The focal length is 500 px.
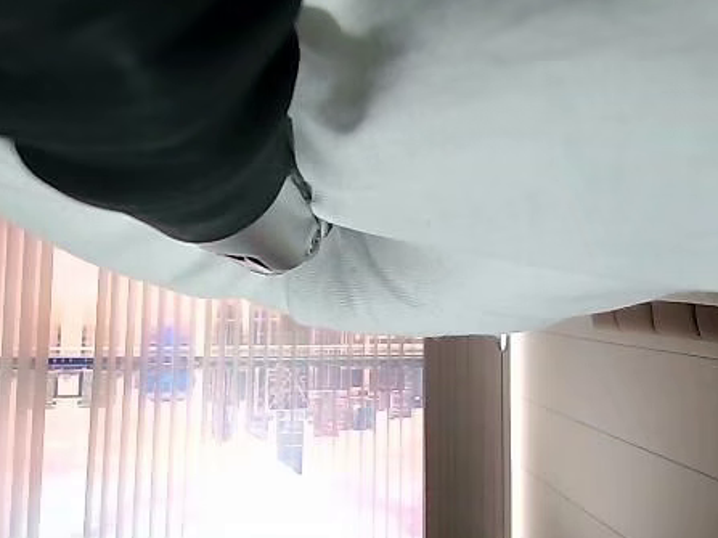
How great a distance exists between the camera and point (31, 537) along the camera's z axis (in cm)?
165.2

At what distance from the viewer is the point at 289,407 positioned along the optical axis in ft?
5.975

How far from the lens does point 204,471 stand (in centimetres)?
176.5

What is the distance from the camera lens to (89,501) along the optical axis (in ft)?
5.541

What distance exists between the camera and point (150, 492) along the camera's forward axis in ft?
5.673

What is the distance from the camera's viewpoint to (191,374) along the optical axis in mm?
1750

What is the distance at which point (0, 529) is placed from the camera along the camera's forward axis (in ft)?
5.354

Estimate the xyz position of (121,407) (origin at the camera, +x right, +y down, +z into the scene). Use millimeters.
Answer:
(-819, 475, 1704)

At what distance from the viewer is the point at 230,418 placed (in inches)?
70.05

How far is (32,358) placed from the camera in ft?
5.389

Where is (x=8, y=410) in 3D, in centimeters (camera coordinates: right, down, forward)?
(-116.7, 47.1, 163.0)

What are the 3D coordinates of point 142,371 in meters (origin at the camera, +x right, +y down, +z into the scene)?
(-0.751, 0.356, 1.715)
